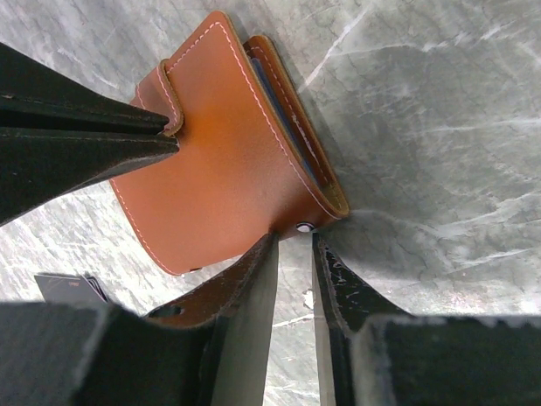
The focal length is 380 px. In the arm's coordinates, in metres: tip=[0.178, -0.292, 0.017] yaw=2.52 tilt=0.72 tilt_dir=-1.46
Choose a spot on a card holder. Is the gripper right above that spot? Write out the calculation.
Card holder: pixel (247, 183)
Going straight down, the gripper lands at: (294, 242)
Gap right in the image: about -0.015 m
Gap up in the image: about 0.024 m
Image right, in the arm's axes = (cos(yaw), sin(yaw)) = (cos(2.52), sin(2.52)) = (-0.813, 0.582)
Image up, in the arm's axes = (-sin(yaw), cos(yaw)) = (-0.582, -0.813)
Move = gap right * image right + gap up * image up = -0.015 * (-0.813, 0.582) + 0.024 * (-0.582, -0.813) = (-0.002, -0.028) m
New position = tip + move = (0.178, -0.292) + (-0.002, -0.028) = (0.176, -0.320) m
Length of the move = sqrt((-0.002)^2 + (-0.028)^2) = 0.028 m
Lined up (within 0.02 m)? 0.028 >= 0.02, so no
